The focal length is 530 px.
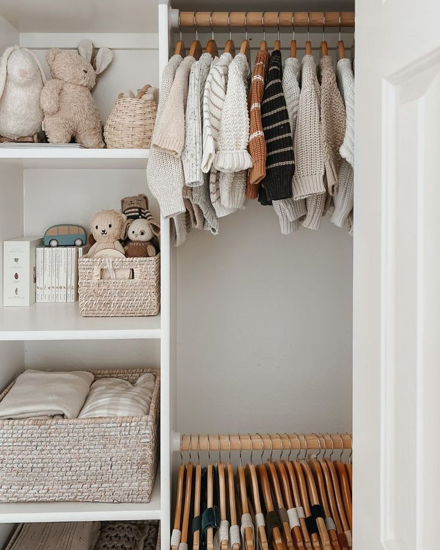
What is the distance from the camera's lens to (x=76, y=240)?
160 centimetres

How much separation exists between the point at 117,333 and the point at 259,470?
1.91 feet

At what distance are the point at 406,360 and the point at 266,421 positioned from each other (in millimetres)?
1165

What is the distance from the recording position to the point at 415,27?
0.60m

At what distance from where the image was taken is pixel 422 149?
596 mm

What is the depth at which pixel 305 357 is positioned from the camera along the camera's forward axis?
5.65 feet

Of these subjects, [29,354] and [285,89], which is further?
[29,354]

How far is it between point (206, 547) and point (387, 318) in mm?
886

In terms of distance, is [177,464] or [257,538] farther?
[177,464]

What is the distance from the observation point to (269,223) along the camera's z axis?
66.4 inches

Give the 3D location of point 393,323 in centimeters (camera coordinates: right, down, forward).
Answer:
(22, 6, 68)

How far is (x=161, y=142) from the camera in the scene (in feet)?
3.67

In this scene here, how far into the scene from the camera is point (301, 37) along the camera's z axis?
161 centimetres

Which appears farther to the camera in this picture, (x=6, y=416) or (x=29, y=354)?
(x=29, y=354)

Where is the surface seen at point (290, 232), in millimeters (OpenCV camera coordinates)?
(179, -108, 1325)

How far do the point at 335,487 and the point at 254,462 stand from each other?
0.39m

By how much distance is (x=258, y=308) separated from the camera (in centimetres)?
171

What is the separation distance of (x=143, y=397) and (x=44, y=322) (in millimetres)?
333

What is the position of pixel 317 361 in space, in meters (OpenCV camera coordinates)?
(0.32, 0.29, 1.72)

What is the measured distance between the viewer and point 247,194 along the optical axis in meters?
1.21

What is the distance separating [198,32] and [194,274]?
735 mm
